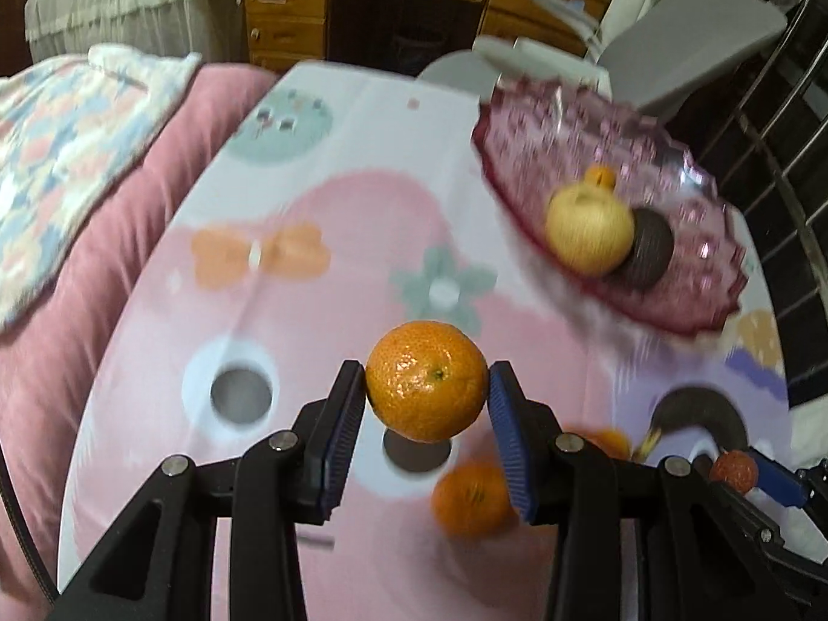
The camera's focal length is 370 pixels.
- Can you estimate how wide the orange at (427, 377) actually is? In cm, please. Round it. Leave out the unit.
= 4
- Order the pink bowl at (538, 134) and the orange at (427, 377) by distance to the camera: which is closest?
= orange
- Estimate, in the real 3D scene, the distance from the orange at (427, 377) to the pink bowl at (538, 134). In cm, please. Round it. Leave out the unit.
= 29
